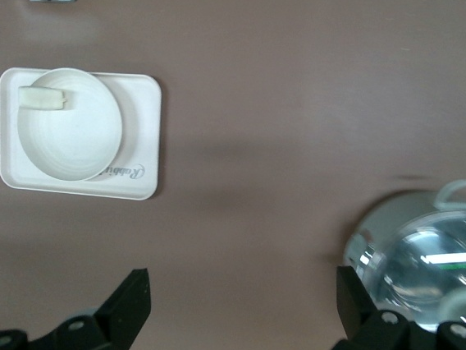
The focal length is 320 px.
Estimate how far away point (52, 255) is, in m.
0.601
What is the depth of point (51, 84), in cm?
57.4
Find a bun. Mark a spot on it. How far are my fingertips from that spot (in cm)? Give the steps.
Where the fingertips would meet: at (243, 273), depth ~ 16.4 cm
Bun: at (44, 99), depth ~ 56.8 cm
Ahead = object depth - fingertip depth = 56.8 - 16.4 = 40.4 cm
Right of the fingertips ~ -38.6 cm
Down from the fingertips ~ -16.5 cm
Straight-line distance = sqrt(ahead**2 + right**2 + down**2) = sqrt(40.4**2 + (-38.6)**2 + (-16.5)**2) = 58.3 cm
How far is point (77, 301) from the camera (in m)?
0.603
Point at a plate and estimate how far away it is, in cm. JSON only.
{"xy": [69, 145], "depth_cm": 58.1}
